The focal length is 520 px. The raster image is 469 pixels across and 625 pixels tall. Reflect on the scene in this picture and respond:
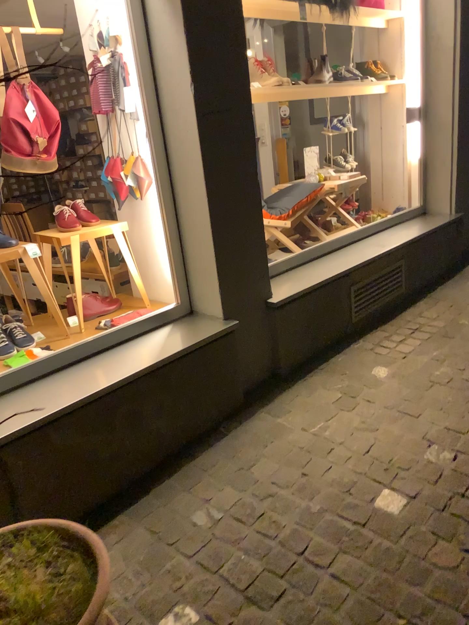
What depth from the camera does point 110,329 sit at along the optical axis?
92.0 inches

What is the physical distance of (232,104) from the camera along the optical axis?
2.26 metres

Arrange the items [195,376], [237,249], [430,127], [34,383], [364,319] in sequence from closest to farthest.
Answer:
[34,383]
[195,376]
[237,249]
[364,319]
[430,127]

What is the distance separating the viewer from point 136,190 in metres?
2.60

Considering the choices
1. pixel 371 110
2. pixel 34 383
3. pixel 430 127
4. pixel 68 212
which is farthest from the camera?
pixel 371 110

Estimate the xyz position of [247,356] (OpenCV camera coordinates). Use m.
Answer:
(0.07, 0.25, 2.54)

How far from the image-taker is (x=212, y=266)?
92.3 inches

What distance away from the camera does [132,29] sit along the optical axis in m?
2.18

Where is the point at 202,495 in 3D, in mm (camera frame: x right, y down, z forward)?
(-116, 716, 1953)

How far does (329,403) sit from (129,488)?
98 cm

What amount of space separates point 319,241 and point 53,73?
1846 mm

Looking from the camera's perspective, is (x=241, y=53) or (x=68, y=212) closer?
(x=241, y=53)

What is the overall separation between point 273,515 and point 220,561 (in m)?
0.26

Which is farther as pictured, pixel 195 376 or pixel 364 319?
pixel 364 319

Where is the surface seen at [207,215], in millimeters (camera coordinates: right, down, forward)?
(-112, -395, 2254)

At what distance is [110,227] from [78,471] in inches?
48.4

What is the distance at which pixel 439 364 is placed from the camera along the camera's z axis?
8.70 feet

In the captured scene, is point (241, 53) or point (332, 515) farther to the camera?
point (241, 53)

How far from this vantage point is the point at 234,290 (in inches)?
96.5

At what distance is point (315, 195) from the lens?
3477 millimetres

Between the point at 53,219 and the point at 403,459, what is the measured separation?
210cm

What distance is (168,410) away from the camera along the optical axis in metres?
2.16

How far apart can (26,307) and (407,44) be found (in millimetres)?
3273
